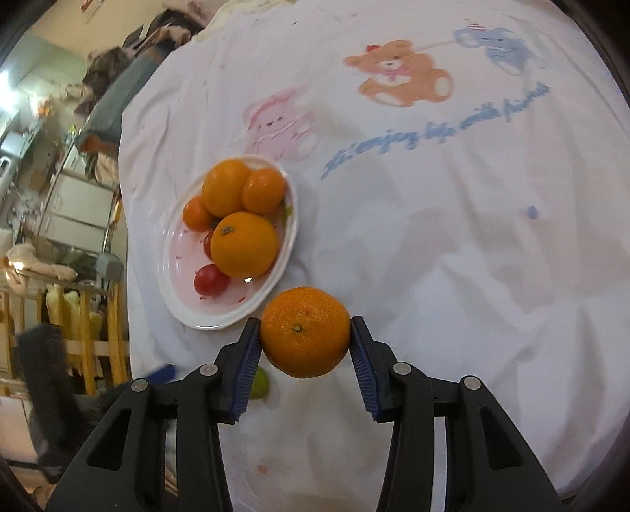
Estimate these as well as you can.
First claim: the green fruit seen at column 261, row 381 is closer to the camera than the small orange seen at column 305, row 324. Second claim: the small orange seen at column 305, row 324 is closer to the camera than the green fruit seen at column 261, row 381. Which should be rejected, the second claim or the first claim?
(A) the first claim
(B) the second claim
A
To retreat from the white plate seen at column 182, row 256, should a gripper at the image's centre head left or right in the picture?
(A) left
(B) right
B
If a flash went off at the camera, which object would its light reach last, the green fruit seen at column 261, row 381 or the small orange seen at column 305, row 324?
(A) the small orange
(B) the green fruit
B
